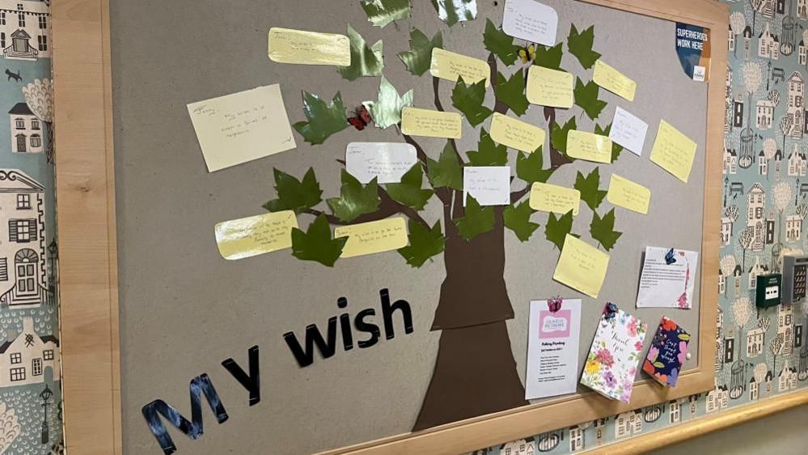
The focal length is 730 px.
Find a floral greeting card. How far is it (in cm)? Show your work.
Location: (615, 355)
Edge pixels: (607, 396), (623, 311)
Size in the image = √((623 − 607)² + (396 − 311)²) = 86 px
Real size ≈ 21.0 cm
Depth = focal length × real size / size in the image = 730 × 21.0 / 86 = 178.3 cm
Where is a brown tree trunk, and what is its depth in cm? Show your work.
Location: (472, 333)
Edge pixels: (466, 418), (498, 207)
Size in the image = √((498 − 466)² + (418 − 207)²) = 213 px
Real size ≈ 45.9 cm
Depth = focal length × real size / size in the image = 730 × 45.9 / 213 = 157.3 cm
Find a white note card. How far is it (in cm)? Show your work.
Location: (242, 126)
Edge pixels: (196, 135), (288, 117)
Size in the image = √((288 − 196)² + (135 − 117)²) = 94 px
Real size ≈ 16.9 cm
Depth = focal length × real size / size in the image = 730 × 16.9 / 94 = 131.2 cm
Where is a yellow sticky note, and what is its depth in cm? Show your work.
Location: (255, 235)
Edge pixels: (216, 244), (297, 224)
Size in the image = √((297 − 216)² + (244 − 224)²) = 83 px
Real size ≈ 15.3 cm
Depth = focal length × real size / size in the image = 730 × 15.3 / 83 = 134.6 cm
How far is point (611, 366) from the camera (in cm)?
177.4
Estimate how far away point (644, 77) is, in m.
1.796
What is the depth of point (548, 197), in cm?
165.6
